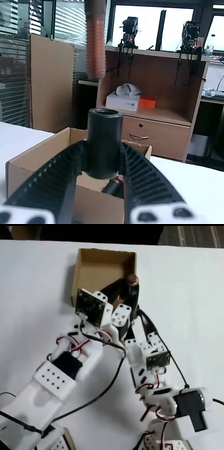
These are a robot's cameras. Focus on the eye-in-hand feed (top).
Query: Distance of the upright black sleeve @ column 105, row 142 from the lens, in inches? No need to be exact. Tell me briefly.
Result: Measured from the camera, the upright black sleeve @ column 105, row 142 is 5 inches away.
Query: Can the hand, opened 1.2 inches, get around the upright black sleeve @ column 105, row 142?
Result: yes
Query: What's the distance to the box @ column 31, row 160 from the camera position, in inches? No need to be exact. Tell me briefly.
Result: The estimated depth of the box @ column 31, row 160 from the camera is 12 inches.
